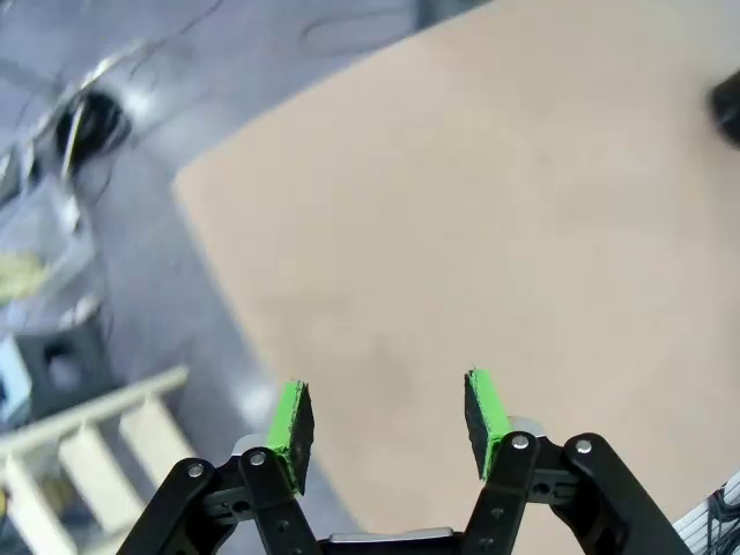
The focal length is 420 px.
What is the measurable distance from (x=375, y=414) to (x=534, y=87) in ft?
1.112

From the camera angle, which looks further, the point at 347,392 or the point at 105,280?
the point at 105,280

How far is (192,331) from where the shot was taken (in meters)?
1.306

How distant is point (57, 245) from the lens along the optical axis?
1410 mm

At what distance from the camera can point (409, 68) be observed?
0.362m

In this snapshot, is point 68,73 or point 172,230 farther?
point 68,73

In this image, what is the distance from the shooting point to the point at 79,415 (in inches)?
36.57

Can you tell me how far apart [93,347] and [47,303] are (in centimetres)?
39.6

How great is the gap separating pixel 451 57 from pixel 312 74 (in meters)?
1.068

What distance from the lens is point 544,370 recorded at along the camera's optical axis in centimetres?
34.2

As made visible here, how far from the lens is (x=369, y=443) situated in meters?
0.362

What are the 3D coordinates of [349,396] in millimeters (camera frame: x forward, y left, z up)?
(364, 18, -100)

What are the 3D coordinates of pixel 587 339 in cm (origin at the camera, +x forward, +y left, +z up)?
(33.8, -19.4, -5.0)

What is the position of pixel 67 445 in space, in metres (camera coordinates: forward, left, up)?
(0.955, 0.904, -0.485)

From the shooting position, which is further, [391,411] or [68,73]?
[68,73]

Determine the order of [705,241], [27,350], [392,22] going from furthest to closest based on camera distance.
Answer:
[392,22] > [27,350] > [705,241]

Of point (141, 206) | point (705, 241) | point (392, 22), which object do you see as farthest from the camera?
point (141, 206)

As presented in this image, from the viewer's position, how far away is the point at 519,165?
348mm

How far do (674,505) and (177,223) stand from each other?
58.08 inches

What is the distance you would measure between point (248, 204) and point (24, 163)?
1.670 meters

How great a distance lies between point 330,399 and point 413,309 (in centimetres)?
11.0

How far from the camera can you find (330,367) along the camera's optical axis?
36.6 centimetres

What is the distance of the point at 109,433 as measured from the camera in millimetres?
1368
